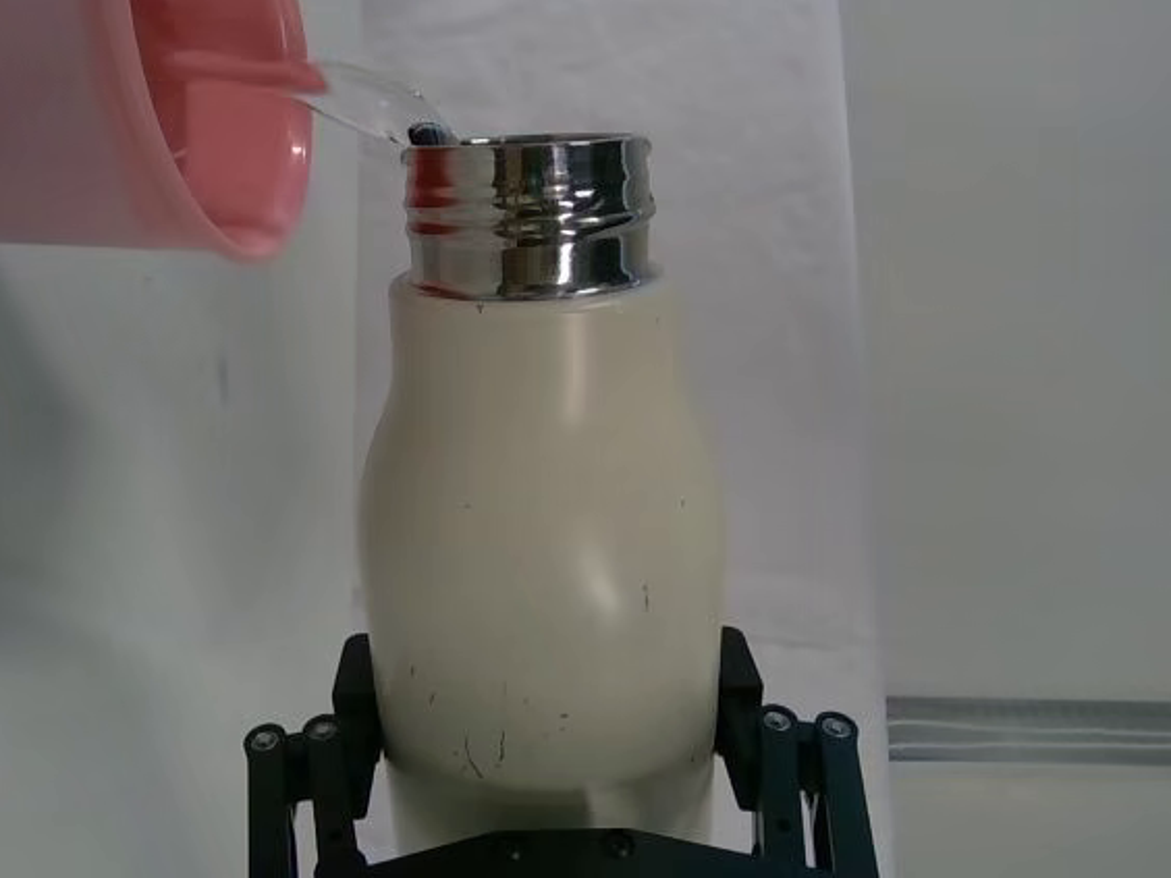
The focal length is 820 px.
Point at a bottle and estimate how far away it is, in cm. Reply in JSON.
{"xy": [540, 515], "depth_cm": 12.2}
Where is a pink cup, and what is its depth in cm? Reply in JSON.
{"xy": [15, 11], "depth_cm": 10.6}
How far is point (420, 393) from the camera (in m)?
0.13
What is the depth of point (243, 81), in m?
0.16
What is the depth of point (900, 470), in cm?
69.2
